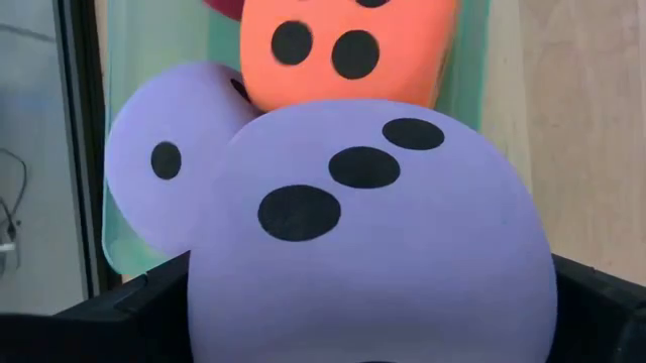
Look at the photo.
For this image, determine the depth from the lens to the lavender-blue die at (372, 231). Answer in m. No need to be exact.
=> 0.06 m
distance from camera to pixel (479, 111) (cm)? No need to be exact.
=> 17 cm
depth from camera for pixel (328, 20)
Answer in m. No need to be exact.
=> 0.11 m
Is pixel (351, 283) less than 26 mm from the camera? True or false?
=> false
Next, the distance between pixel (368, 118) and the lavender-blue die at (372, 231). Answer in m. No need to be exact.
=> 0.03 m
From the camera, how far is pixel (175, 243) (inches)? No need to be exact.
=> 5 in
